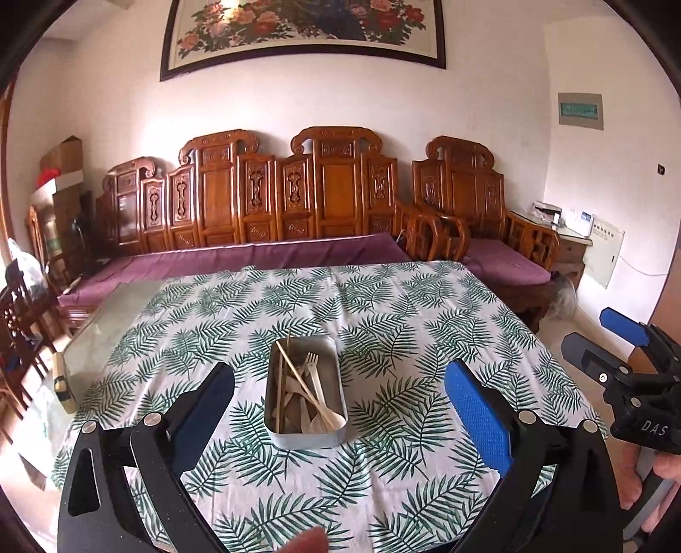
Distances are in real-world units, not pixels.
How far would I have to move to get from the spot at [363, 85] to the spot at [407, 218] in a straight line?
approximately 0.87 meters
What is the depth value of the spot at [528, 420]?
approximately 0.06 meters
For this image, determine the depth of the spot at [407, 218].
approximately 1.28 meters
